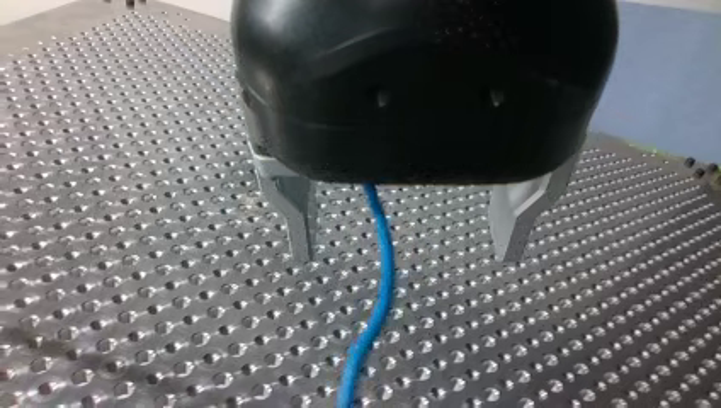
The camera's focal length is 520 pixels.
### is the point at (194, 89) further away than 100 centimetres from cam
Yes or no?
No.

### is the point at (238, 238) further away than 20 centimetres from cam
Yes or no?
Yes.

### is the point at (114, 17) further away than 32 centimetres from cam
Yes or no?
Yes.

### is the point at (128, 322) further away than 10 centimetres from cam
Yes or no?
Yes.

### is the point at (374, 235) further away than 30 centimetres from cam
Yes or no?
Yes.

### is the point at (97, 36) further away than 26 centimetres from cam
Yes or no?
Yes.

